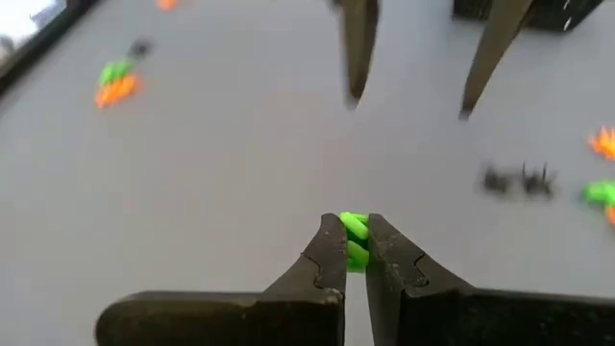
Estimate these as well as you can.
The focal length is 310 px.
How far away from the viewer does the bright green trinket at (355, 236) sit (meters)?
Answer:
Maybe 0.089 m.
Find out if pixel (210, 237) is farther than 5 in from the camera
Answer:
Yes.
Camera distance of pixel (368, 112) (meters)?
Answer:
0.307 m, roughly.
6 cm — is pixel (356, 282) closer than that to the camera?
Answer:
No.
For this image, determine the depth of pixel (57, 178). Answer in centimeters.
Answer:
Roughly 29.2 cm.
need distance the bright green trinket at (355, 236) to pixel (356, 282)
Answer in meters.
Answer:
0.014 m or so.
